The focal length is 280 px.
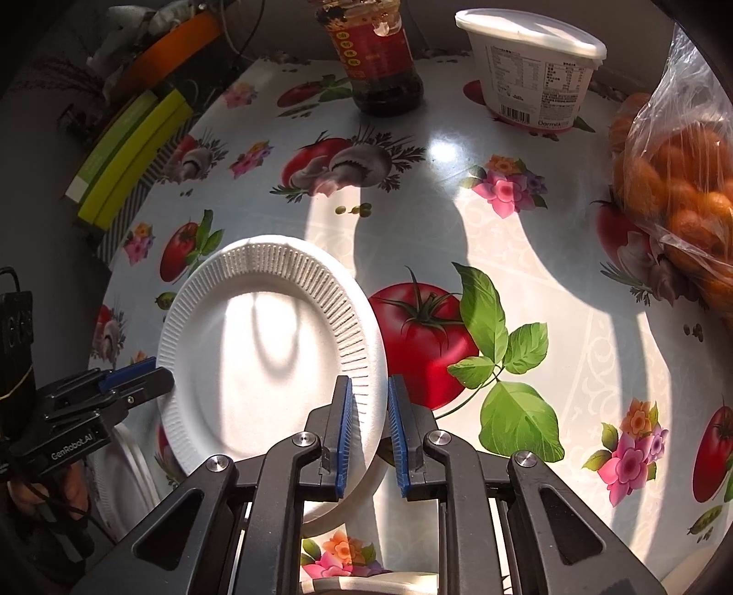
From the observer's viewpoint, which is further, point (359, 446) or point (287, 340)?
point (287, 340)

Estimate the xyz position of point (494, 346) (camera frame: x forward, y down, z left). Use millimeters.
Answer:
(127, 17, -63)

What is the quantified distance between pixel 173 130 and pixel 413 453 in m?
0.582

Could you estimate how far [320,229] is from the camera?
18.2cm

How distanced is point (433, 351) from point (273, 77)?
45.4 centimetres

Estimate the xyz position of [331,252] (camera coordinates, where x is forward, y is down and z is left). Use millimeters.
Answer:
(173, -36, 22)

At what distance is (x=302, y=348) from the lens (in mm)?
150

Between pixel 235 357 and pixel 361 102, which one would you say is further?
pixel 361 102

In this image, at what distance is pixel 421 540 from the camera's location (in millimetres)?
105

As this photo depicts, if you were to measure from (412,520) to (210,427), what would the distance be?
139 mm

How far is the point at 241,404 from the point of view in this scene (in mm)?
154

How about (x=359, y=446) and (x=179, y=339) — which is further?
(x=179, y=339)

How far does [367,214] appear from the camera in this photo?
0.574ft

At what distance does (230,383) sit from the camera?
160 mm

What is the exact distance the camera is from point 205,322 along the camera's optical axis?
17.7 centimetres

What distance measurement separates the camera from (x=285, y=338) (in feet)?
0.511

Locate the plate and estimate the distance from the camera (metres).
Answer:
[257, 348], 0.160 metres

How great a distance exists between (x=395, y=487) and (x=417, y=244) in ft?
0.434
